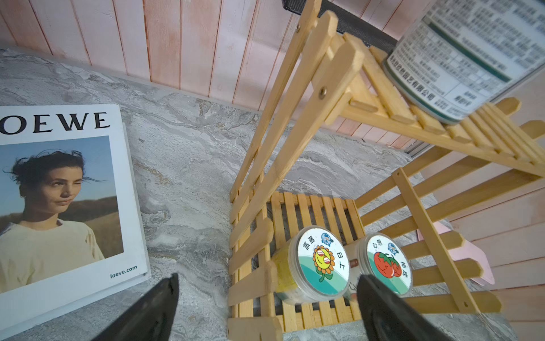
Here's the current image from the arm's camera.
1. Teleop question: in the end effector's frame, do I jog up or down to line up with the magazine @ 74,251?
down
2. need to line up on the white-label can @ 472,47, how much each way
right by 11.3 centimeters; up by 9.9 centimeters
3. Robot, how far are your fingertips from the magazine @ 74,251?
24.5 centimeters
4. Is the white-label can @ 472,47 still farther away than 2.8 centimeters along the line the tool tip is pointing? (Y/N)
Y
